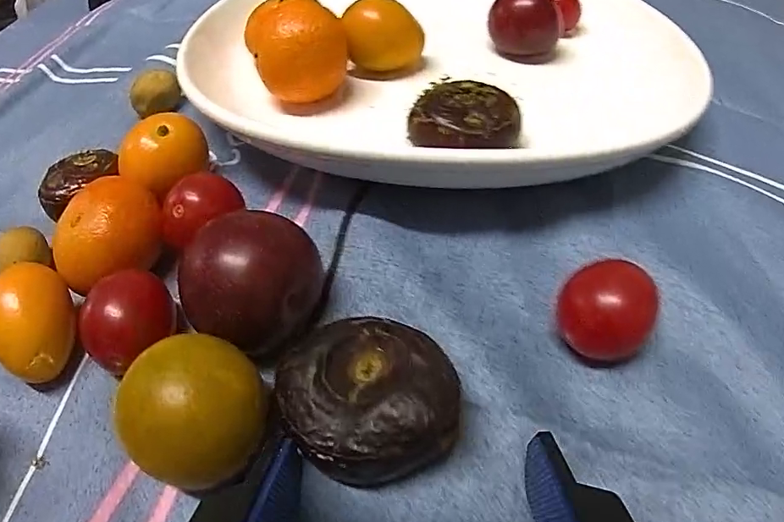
Query: Filling the blank in 'the dark brown fruit seen at (366,394) is to the ___ of the red tomato seen at (610,299)', which word makes it true, left or right?
Result: Left
Query: Where, right or left, would the white plate seen at (624,85) be in a top-bottom flipped copy of the picture?
Result: Right
Query: Turn the image a quarter turn anticlockwise: which of the red tomato seen at (610,299) or the dark brown fruit seen at (366,394) is then nearer the left-hand edge?
Result: The red tomato
Query: If someone behind the camera can't find the yellow fruit seen at (191,398), should I say check to the left or right of the red tomato seen at (610,299)?
Result: Left
